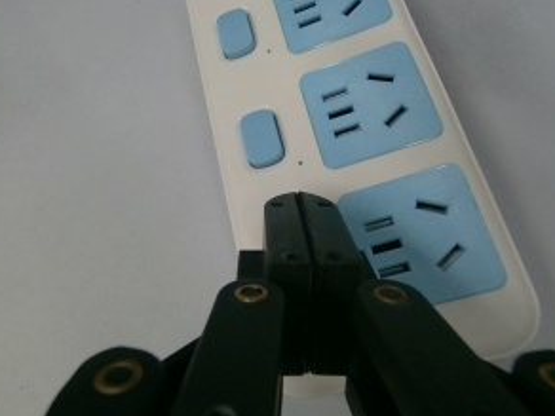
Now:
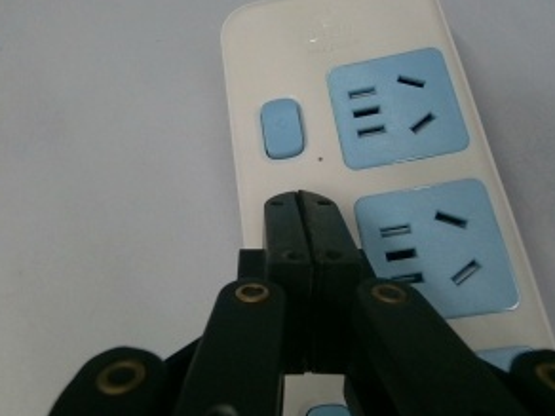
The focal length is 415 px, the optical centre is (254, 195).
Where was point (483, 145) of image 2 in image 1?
[405, 14]
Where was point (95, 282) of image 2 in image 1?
[103, 204]
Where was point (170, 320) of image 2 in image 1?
[166, 223]
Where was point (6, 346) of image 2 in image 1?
[34, 268]
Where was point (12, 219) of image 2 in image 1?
[30, 167]
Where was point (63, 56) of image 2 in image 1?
[61, 29]
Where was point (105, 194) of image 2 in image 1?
[105, 133]
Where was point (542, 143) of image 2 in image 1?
[477, 22]
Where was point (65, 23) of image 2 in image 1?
[60, 2]
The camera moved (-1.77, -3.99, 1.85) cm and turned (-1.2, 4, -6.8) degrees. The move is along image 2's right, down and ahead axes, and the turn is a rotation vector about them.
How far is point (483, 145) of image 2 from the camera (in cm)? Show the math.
Match in image 1: (405, 14)
Lens distortion: small
With the camera's turn undone = (405, 14) rotated by (1.2, -4, 6.8) degrees = (395, 25)
Parallax in y = 25 - 145 = -120 px
Pixels from centre = 25 - 195 = -170 px
Depth = (focal length × move down - pixels from centre × move ahead) / parallax = (415 × (-3.99) - (-170) × 1.85) / (-120) = (-1655.85 - (-314.5)) / (-120) = -1341.35 / (-120) = 11.2 cm
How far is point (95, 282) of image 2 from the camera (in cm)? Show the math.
Match in image 1: (103, 204)
Lens distortion: small
With the camera's turn undone = (103, 204) rotated by (1.2, -4, 6.8) degrees = (70, 175)
Parallax in y = 175 - 282 = -107 px
Pixels from centre = 175 - 195 = -20 px
Depth = (focal length × move down - pixels from centre × move ahead) / parallax = (415 × (-3.99) - (-20) × 1.85) / (-107) = (-1655.85 - (-37)) / (-107) = -1618.85 / (-107) = 15.1 cm
